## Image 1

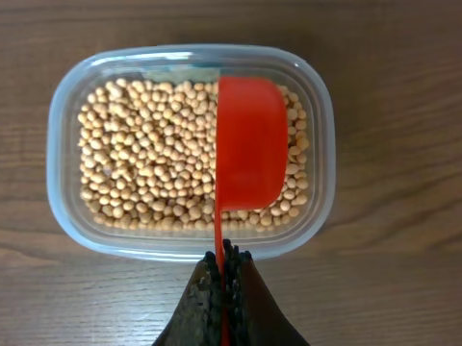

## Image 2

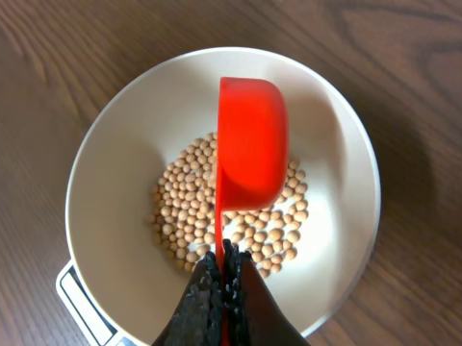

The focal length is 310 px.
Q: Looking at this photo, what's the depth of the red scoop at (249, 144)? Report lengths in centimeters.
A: That's 11.0 cm.
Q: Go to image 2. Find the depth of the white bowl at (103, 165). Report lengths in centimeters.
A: Close to 19.7 cm.
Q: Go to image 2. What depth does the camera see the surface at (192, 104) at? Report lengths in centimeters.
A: Maybe 21.9 cm.
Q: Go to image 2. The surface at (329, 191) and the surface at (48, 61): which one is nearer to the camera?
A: The surface at (329, 191), I think.
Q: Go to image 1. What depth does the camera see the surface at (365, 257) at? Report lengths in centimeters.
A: About 24.0 cm from the camera.
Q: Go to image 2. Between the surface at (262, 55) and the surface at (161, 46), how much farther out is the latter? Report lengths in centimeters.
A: My estimate is 14.8 cm.
